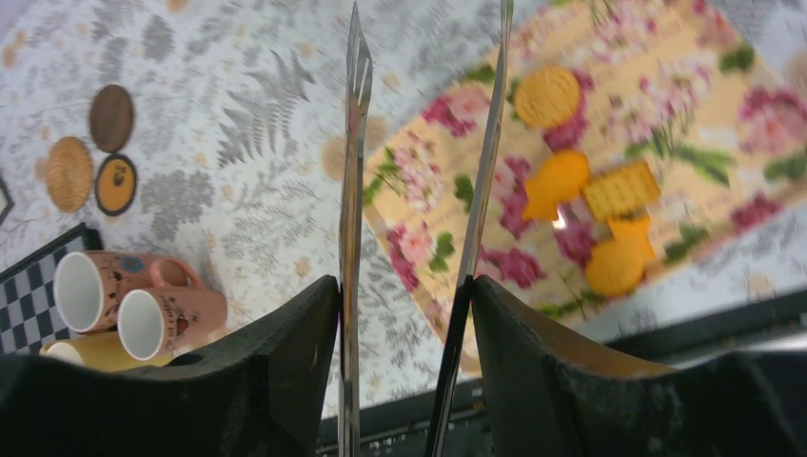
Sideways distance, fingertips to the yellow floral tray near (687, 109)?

7.8 in to the right

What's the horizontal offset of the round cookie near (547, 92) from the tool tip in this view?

4.2 in to the right

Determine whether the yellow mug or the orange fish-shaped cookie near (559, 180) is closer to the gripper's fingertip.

the orange fish-shaped cookie

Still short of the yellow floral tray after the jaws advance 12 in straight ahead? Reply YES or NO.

NO

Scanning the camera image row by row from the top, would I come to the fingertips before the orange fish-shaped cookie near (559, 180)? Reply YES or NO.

NO

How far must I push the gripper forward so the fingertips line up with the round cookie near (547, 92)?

7.9 in

